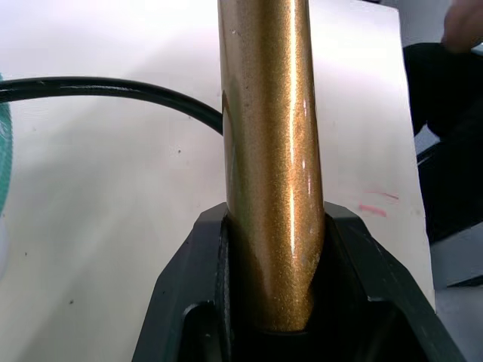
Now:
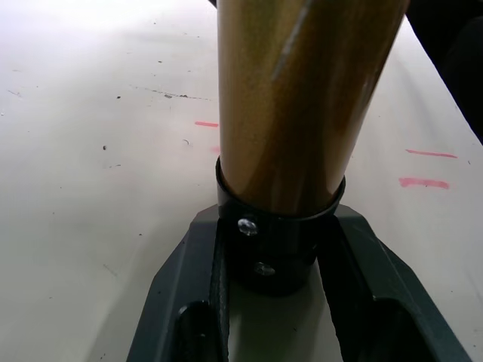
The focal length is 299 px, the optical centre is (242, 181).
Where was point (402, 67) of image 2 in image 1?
[387, 139]
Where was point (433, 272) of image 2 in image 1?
hidden
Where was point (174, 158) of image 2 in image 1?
[221, 177]
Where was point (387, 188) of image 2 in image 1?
hidden
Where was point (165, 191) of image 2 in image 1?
[214, 196]
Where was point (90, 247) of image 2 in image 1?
[171, 218]
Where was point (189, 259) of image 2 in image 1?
on the gripper
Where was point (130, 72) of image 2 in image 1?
hidden
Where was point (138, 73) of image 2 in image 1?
hidden
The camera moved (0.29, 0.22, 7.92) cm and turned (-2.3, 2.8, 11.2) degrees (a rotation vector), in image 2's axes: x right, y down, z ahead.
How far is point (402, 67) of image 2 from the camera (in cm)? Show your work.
In image 1: (387, 139)
Lens distortion: small
Corrected for the turn = (387, 139) rotated by (2.3, -2.8, -11.2) degrees = (359, 102)
Parallax in x = 359 − 402 = -43 px
Pixels from centre = 359 − 242 = 117 px
Depth = (focal length × move right − pixels from centre × move ahead) ÷ parallax = (299 × 0.29 − 117 × 7.92) ÷ (-43) = (86.71 − 926.64) ÷ (-43) = -839.93 ÷ (-43) = 19.5 cm
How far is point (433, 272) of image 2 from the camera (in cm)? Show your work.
In image 1: hidden, so can't triangulate
Estimated depth ≈ 9.3 cm
